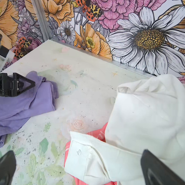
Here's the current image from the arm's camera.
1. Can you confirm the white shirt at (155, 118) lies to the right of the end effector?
Yes.
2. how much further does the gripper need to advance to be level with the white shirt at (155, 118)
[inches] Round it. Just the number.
5
